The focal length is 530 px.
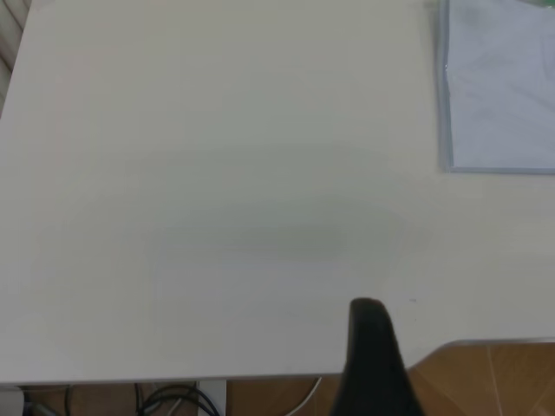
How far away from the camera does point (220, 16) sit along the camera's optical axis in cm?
61.2

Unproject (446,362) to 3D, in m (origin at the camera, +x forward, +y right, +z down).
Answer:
(1.189, 0.361, 0.330)

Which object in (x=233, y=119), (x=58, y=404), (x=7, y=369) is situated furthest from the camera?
(x=58, y=404)

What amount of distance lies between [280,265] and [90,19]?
0.37 meters

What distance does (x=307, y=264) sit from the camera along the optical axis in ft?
1.57

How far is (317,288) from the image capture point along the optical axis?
467 mm

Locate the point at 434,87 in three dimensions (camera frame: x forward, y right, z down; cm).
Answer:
(56.7, 16.0, -13.5)

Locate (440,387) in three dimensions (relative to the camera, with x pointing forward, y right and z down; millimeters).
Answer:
(1166, 341, 379)

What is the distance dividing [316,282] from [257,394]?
0.73m

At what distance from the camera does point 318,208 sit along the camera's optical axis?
503mm

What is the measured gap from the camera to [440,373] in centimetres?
117.9

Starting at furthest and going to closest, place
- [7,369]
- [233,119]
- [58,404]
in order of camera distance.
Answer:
[58,404] → [233,119] → [7,369]

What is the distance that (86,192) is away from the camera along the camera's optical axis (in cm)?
51.0

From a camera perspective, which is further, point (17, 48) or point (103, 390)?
point (103, 390)

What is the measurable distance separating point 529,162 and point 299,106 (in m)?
0.23

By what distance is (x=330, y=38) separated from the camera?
0.60m

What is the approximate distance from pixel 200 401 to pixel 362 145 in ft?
2.47

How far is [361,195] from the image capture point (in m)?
0.51

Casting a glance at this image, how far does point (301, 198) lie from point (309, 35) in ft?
0.69

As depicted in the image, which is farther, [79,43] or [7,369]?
[79,43]

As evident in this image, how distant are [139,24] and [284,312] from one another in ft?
1.22

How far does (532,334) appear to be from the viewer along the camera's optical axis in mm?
451

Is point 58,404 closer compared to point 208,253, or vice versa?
point 208,253
